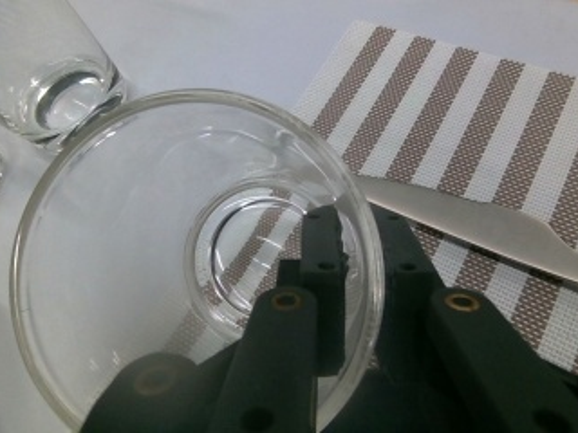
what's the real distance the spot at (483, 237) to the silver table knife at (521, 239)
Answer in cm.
1.4 cm

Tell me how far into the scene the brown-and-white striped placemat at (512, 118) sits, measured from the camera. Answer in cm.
17.0 cm

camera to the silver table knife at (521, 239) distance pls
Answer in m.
0.146 m

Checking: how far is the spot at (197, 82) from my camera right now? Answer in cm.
22.7 cm

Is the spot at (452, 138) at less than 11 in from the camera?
yes

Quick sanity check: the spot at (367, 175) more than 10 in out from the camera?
no

